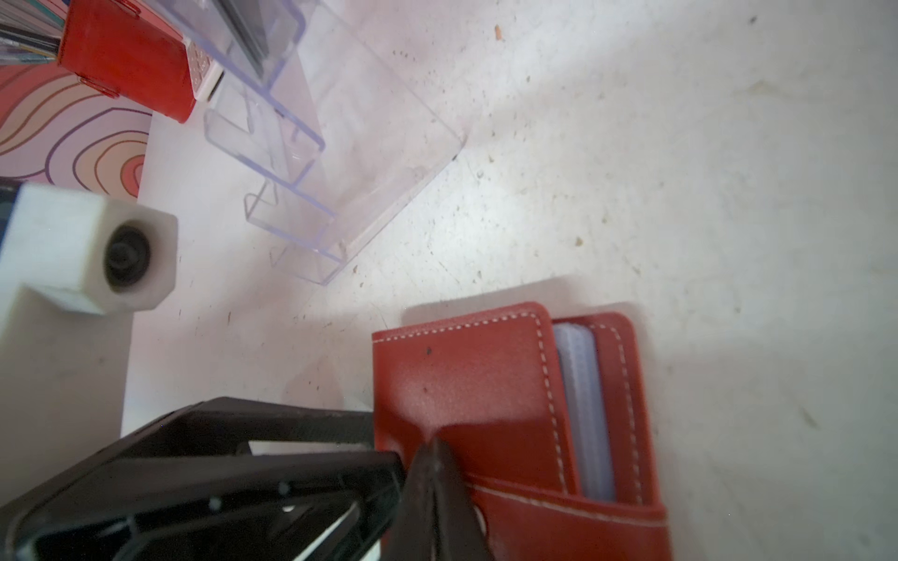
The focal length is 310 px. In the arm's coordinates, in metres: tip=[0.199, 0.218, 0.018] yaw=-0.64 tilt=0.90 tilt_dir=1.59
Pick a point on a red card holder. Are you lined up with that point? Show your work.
Red card holder: pixel (469, 384)
Going straight down, the gripper lands at: (457, 445)
Gap right in the picture ≈ 0.015 m
Gap up in the picture ≈ 0.021 m
Picture right, in the arm's axes = (cos(yaw), sin(yaw)) = (cos(-0.64), sin(-0.64)) = (0.802, -0.597)
Picture up, in the arm's axes = (-sin(yaw), cos(yaw)) = (0.597, 0.802)
Move = gap right · picture right + gap up · picture up = 0.015 · (0.802, -0.597) + 0.021 · (0.597, 0.802) = (0.025, 0.008) m
Goal = tip + move = (0.199, 0.218) + (0.025, 0.008) = (0.224, 0.226) m
Distance to move = √(0.025² + 0.008²) = 0.026 m
Lined up (within 0.02 m)? 0.026 ≥ 0.02, so no
